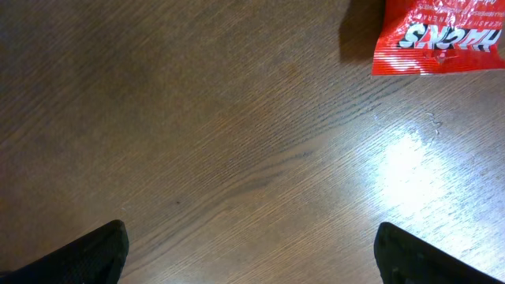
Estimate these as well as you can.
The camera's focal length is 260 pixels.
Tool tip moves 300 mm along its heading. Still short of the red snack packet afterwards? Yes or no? No
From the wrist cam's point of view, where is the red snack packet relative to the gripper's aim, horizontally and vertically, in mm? 147 mm to the right, 65 mm up
